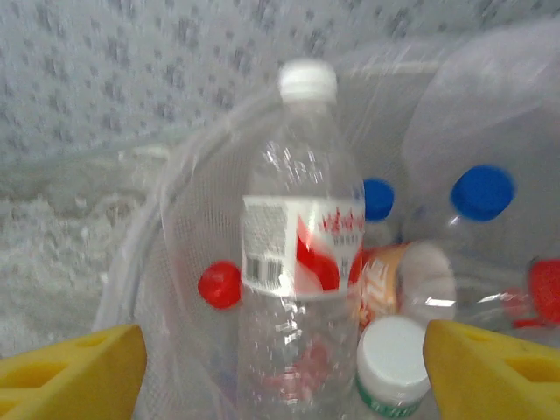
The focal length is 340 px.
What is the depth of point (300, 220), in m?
0.164
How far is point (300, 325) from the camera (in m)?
0.162
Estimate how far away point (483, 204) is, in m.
0.194
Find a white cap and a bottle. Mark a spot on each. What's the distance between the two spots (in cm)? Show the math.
White cap: pixel (306, 79), depth: about 19.4 cm
Bottle: pixel (304, 207), depth: about 16.5 cm
Offset in the image plane: about 7.4 cm
Depth offset = 19.4 - 16.5 = 2.9 cm
Total distance = sqrt(offset in the image plane^2 + depth offset^2) = sqrt(7.4^2 + 2.9^2) = 7.9 cm
